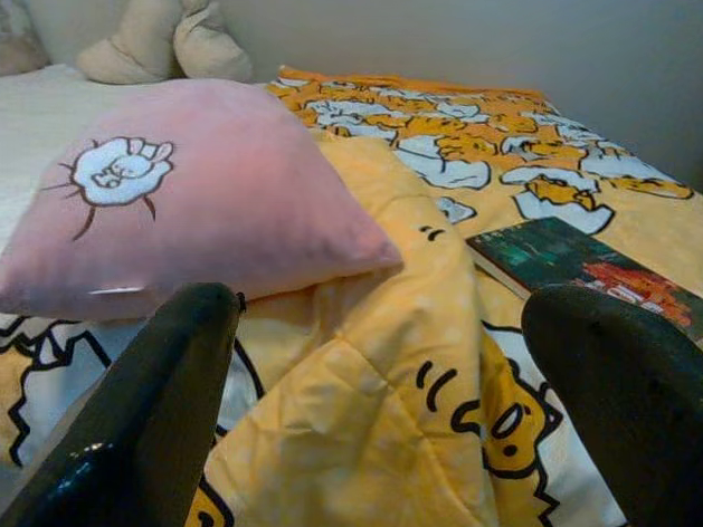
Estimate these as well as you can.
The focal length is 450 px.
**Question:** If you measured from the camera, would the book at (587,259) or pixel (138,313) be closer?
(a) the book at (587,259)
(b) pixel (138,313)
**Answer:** b

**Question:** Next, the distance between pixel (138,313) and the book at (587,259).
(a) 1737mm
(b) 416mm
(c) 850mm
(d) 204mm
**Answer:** b

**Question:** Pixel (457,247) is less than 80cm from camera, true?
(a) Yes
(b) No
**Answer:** a

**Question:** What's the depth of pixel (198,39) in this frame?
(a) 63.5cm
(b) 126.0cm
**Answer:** b

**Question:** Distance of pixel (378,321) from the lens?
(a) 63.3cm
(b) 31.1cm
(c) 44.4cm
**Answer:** b

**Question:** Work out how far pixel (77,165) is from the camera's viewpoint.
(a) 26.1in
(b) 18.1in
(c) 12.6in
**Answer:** c

